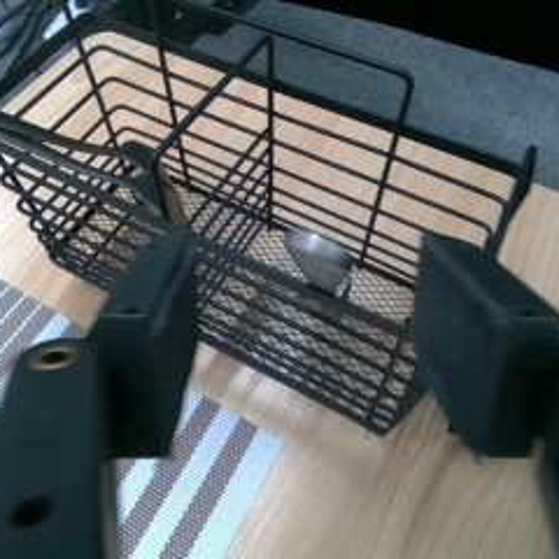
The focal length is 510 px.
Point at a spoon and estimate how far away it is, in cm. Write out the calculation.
Location: (317, 259)
Edge pixels: (284, 245), (347, 276)
Apparent size = √((347 - 284)² + (276 - 245)²) = 70 px
Real size ≈ 4.1 cm
Depth = focal length × real size / apparent size = 510 × 4.1 / 70 = 29.9 cm
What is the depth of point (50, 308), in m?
0.29
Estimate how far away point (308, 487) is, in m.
0.24
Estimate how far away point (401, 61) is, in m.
1.35
